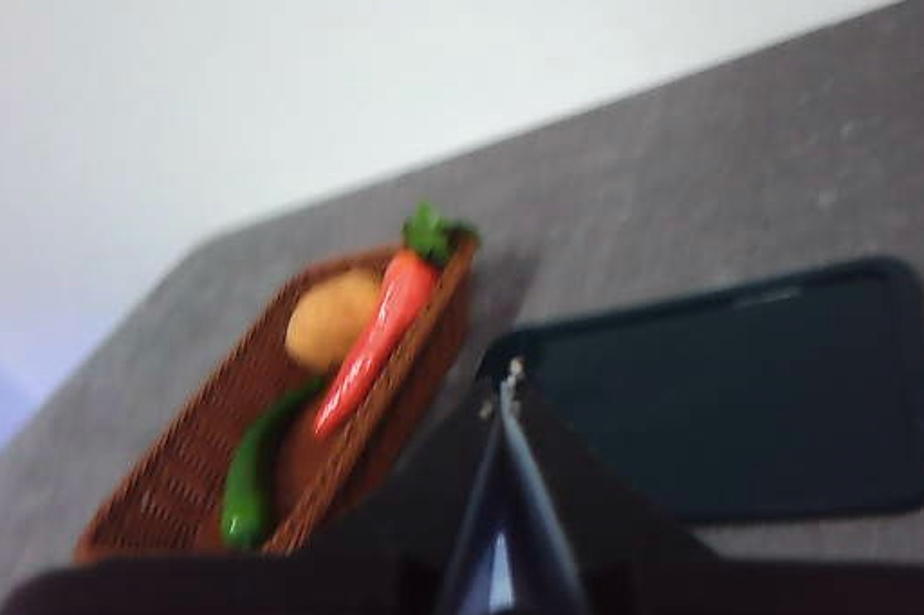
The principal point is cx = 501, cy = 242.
<question>Measured from the gripper fingertips, where does the carrot sit? Use inches and the camera axes x right, y down, z forward, and give x, y, z.</question>
<answer>(-2.5, -0.4, 17.4)</answer>
<question>Suppose the fingertips of the gripper sit at the origin. Along the camera axes, x right, y down, z forward, where is the pepper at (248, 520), in inches?</question>
<answer>(-5.9, 5.2, 14.0)</answer>
